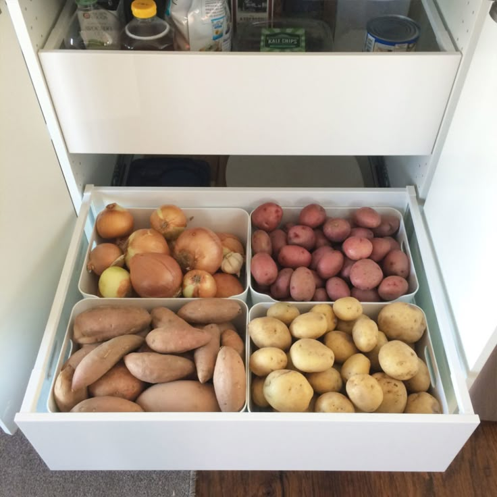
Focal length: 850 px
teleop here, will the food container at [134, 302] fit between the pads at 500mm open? Yes
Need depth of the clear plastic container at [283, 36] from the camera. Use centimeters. 158.1cm
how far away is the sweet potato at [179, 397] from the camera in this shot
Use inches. 56.4in
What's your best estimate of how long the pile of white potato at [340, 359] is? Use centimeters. 30.4cm
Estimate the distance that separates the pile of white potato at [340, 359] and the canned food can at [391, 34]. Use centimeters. 59.4cm
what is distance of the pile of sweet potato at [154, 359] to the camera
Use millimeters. 1449mm
